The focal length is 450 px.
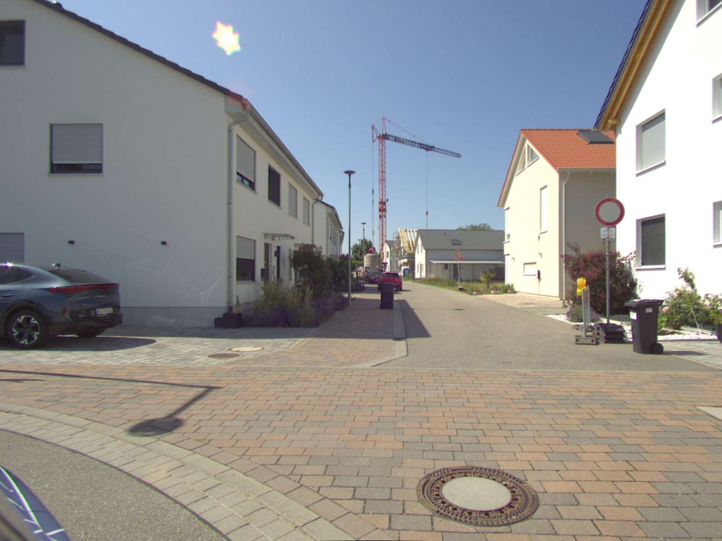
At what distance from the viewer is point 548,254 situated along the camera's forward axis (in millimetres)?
21324

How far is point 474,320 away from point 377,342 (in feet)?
17.1

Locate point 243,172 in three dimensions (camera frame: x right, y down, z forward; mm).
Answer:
(-3594, -2933, 14007)

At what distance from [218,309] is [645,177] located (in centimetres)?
1281

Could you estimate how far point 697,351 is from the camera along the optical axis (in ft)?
25.4

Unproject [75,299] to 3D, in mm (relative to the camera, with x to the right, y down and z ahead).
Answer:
(-5429, 533, 8756)

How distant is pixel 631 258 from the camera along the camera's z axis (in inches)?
543

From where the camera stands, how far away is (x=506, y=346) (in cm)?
895

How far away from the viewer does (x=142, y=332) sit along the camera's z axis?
11327mm

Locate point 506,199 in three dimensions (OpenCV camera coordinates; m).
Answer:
(9.44, -4.46, 28.81)

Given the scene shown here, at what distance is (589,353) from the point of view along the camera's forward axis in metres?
7.89

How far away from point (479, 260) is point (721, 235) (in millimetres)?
56284

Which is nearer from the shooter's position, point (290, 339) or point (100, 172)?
point (290, 339)

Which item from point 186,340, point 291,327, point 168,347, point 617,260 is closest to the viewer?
point 168,347

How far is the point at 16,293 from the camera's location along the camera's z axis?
852 centimetres

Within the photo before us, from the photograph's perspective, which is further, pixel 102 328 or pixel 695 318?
pixel 695 318

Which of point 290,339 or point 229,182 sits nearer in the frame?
point 290,339

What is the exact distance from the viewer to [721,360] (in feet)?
22.3

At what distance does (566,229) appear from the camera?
65.5 ft

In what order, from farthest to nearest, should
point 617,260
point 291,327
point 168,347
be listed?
point 617,260
point 291,327
point 168,347

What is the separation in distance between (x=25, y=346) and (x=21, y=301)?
80cm

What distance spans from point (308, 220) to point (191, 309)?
13.6 m

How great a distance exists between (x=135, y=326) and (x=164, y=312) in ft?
2.74
